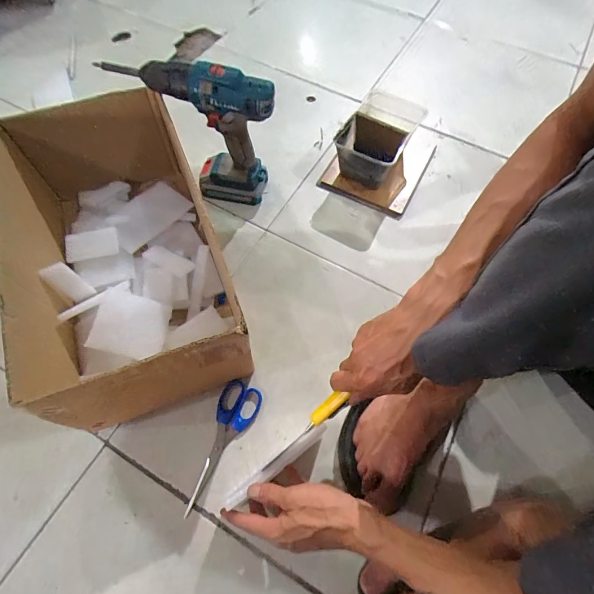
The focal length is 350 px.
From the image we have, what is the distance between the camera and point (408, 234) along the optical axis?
61.4 cm

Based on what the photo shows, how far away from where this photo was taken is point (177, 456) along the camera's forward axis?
460 millimetres

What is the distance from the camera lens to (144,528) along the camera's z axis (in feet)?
1.389

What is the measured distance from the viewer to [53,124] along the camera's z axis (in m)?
0.508

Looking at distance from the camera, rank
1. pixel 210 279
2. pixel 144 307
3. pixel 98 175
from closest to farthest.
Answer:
pixel 144 307 → pixel 210 279 → pixel 98 175

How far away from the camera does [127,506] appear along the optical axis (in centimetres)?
43.4

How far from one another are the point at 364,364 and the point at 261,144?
1.772 feet

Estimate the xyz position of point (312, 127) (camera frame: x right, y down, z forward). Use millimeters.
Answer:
(34, -367, 767)

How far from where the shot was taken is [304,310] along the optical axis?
0.553 meters

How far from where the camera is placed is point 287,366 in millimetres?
514

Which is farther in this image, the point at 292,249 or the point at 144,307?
the point at 292,249

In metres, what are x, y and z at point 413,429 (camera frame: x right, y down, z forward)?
(0.132, 0.150, 0.399)

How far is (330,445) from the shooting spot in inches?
18.36

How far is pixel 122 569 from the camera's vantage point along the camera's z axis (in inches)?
15.85

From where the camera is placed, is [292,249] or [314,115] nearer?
[292,249]

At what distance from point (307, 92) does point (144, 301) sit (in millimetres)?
576

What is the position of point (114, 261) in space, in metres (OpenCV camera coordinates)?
(-0.268, -0.052, 0.519)

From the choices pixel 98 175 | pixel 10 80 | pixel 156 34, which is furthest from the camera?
pixel 156 34

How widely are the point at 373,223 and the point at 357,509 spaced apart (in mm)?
449

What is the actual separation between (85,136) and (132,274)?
0.227 meters

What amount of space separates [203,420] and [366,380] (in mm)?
249

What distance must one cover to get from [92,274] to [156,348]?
6.48 inches
